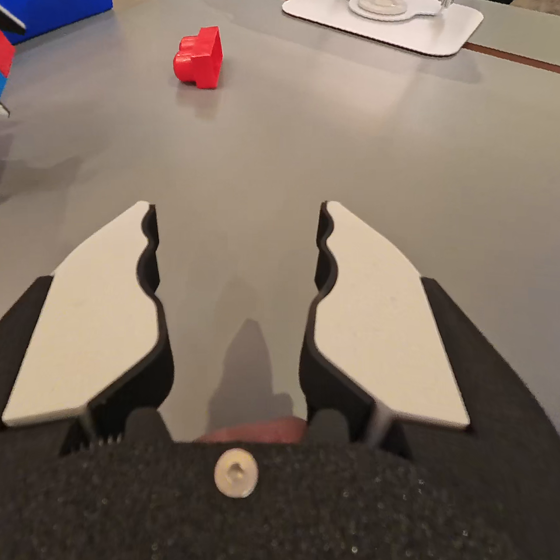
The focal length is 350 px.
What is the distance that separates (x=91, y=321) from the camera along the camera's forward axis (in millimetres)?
75

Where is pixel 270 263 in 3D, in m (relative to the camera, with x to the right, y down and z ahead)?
(-0.007, -0.012, 0.218)

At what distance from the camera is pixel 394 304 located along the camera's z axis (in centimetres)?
8.7

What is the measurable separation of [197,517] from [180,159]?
0.252 metres

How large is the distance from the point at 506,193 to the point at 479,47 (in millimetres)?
251

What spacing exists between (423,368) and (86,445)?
64mm

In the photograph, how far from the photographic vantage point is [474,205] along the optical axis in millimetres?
261

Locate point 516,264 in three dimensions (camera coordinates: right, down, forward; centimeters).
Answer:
(14.4, -1.3, 23.6)

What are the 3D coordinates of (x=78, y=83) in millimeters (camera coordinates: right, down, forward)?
(-198, -193, 299)

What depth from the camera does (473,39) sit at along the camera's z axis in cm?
40.8

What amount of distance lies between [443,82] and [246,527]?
41.6 centimetres

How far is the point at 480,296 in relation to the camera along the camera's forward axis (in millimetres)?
222

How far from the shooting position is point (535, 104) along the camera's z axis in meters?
0.339

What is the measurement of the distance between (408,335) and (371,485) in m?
0.034

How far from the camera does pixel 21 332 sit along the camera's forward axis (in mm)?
71

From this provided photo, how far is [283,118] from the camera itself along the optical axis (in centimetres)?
29.6

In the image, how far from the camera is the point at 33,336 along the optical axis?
0.071 m

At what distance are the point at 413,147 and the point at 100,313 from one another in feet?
0.937
